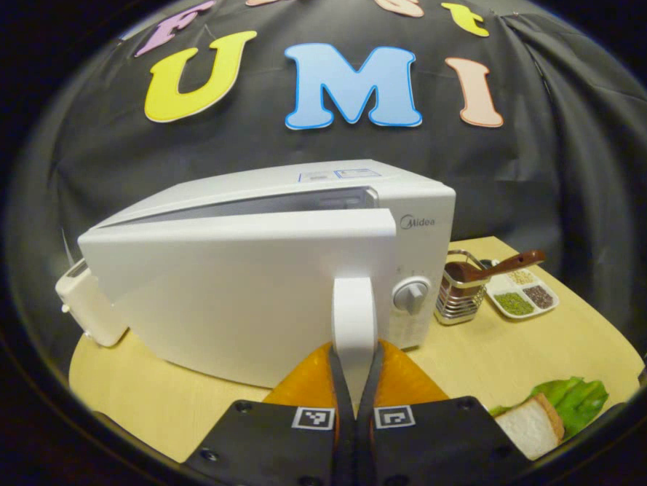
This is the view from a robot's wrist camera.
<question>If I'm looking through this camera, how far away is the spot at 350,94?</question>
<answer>0.469 m</answer>
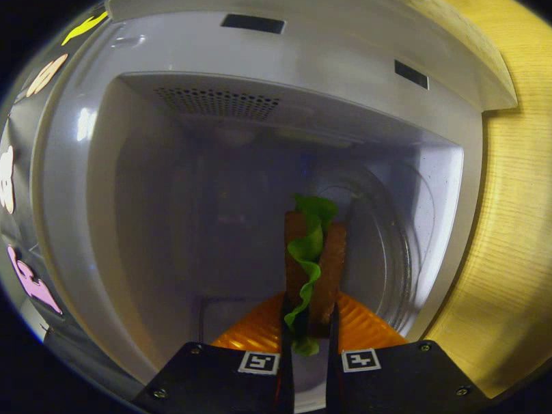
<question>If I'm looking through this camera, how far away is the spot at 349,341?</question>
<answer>0.071 m</answer>
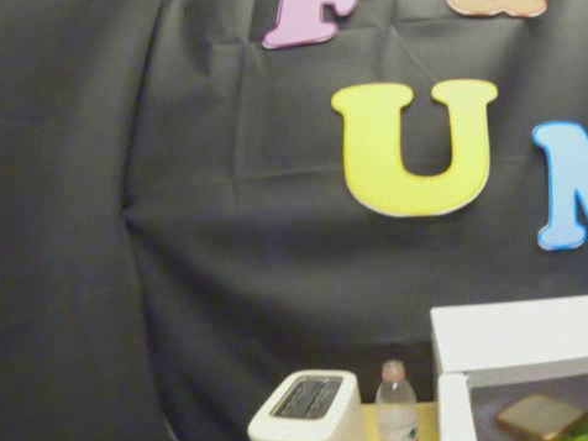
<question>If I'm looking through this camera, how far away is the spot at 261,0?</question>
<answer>0.924 m</answer>
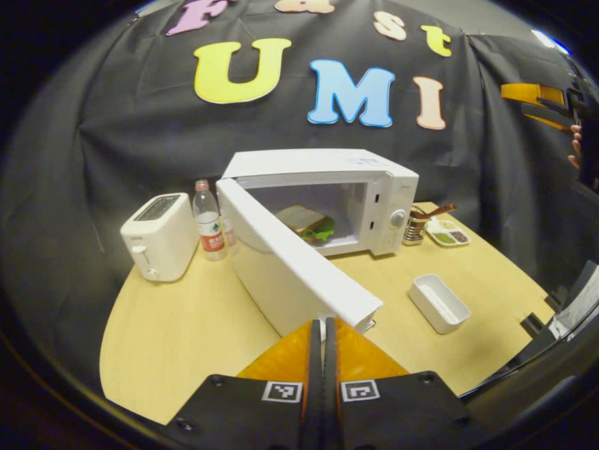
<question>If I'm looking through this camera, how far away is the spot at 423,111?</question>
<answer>0.736 m</answer>
